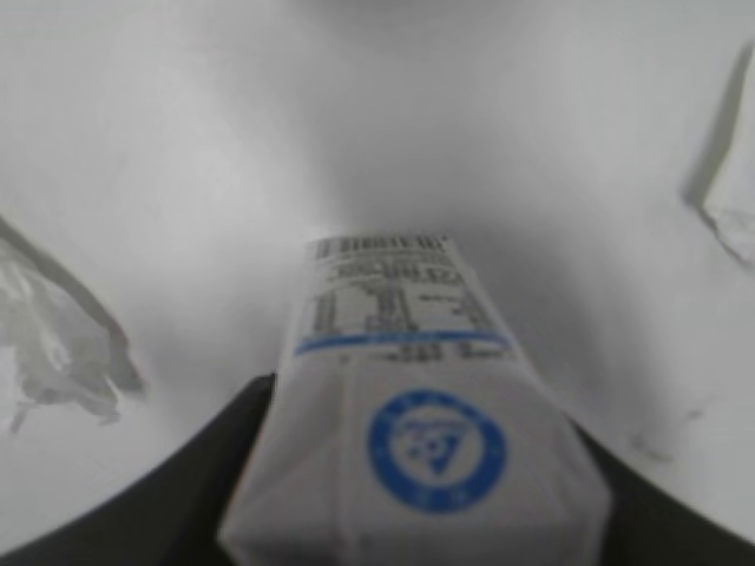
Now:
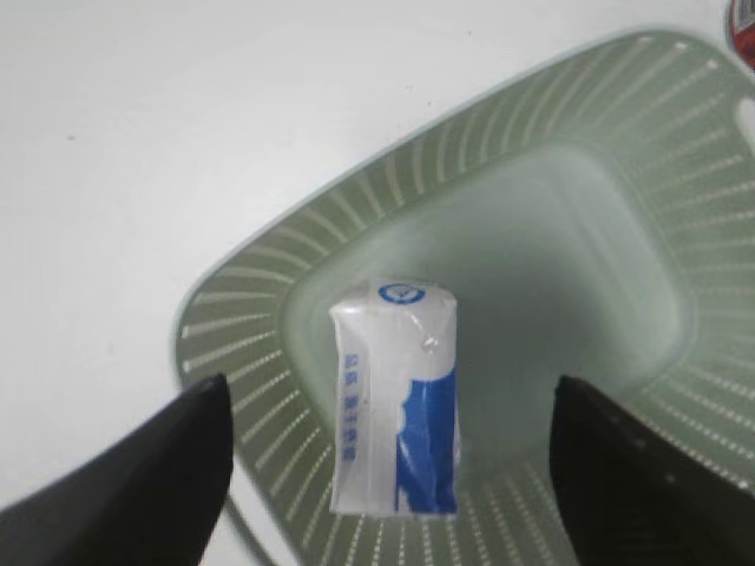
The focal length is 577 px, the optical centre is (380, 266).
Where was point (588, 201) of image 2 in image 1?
out of view
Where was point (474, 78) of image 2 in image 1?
out of view
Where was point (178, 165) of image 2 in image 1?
out of view
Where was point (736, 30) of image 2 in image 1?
out of view
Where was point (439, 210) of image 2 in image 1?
out of view
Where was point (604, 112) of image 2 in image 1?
out of view
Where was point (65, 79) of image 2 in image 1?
out of view
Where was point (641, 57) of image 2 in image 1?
out of view
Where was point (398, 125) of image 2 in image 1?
out of view
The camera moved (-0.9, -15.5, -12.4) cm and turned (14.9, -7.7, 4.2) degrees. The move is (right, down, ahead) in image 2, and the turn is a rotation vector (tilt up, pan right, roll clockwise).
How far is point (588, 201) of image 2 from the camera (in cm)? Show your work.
Match in image 1: out of view, so can't triangulate
Estimated depth ~ 27.2 cm
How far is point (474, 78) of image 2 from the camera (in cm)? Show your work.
Match in image 1: out of view, so can't triangulate
Estimated depth ~ 27.5 cm
